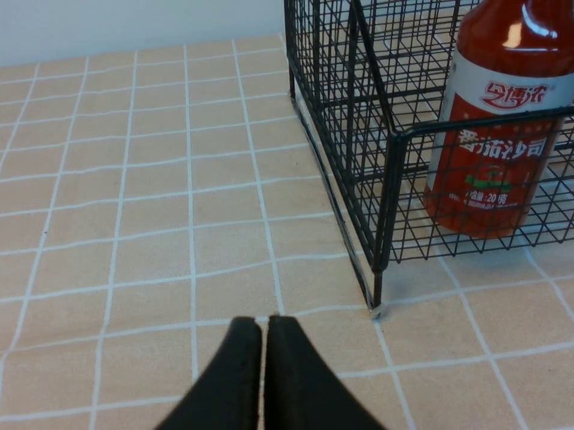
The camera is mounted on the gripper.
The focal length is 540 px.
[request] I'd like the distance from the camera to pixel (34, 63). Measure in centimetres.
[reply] 54.7
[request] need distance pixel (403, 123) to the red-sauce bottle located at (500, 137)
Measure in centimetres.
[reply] 18.0
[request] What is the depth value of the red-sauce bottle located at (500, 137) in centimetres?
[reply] 25.8
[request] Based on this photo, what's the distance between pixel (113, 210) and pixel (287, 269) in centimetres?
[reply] 13.4
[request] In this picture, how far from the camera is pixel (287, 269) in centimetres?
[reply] 32.4
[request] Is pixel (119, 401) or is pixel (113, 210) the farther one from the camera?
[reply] pixel (113, 210)
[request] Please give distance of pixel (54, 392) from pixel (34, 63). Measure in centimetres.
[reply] 40.3
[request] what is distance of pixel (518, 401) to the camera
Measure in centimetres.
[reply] 25.8
